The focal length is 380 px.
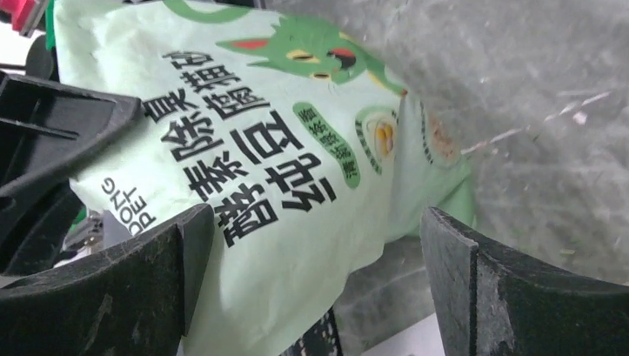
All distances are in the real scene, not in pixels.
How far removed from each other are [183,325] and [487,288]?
89 millimetres

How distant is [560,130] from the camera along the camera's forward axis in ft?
0.845

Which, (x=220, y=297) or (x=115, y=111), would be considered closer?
(x=220, y=297)

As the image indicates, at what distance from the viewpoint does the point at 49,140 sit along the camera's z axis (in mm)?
192

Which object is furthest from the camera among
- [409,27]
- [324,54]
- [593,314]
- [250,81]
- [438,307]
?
[409,27]

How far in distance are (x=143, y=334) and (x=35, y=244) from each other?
0.509 feet

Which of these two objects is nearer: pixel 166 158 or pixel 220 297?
pixel 220 297

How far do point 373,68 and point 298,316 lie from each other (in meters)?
0.156

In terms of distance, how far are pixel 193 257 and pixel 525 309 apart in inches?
3.85

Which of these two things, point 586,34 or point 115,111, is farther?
point 586,34

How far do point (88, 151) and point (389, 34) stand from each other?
0.281 metres

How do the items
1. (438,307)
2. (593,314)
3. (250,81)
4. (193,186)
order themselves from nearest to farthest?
(593,314) → (438,307) → (193,186) → (250,81)

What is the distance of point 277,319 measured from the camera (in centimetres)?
14.8

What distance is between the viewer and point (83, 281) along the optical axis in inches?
3.06

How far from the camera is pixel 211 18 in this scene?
0.242 m

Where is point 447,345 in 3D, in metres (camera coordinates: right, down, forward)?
(0.040, 0.051, 0.113)

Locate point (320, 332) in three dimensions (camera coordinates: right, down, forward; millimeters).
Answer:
(6, 155, 383)

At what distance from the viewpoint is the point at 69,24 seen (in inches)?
8.16

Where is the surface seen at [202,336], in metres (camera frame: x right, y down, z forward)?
(-0.038, 0.054, 0.131)

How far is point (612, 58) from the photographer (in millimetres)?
240

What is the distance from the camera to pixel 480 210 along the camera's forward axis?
290 millimetres

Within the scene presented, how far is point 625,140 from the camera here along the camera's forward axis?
9.18 inches

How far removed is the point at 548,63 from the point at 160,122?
0.265 m
